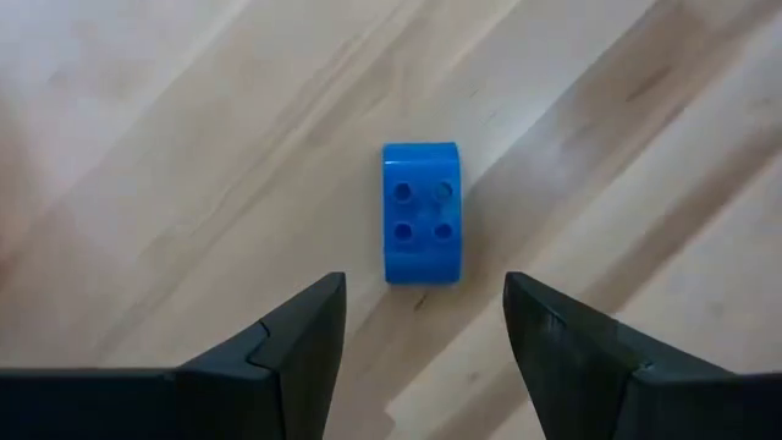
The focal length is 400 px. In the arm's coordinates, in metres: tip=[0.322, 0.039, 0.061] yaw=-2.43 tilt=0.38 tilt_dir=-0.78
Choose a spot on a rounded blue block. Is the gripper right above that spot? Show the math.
Rounded blue block: pixel (420, 214)
Going straight down, the gripper lands at: (423, 273)
Gap right in the picture ≈ 0.000 m
Gap up in the picture ≈ 0.024 m
Picture right, in the arm's axes = (cos(yaw), sin(yaw)) = (cos(-2.43), sin(-2.43)) = (-0.757, -0.653)
Picture up, in the arm's axes = (-sin(yaw), cos(yaw)) = (0.653, -0.757)
Move = gap right × picture right + gap up × picture up = 0.000 × (-0.757, -0.653) + 0.024 × (0.653, -0.757) = (0.016, -0.018) m
New position = tip + move = (0.322, 0.039) + (0.016, -0.018) = (0.338, 0.021) m
Length of the move = √(0.016² + (-0.018)²) = 0.024 m
Lined up (within 0.02 m)? 0.024 ≥ 0.02, so no
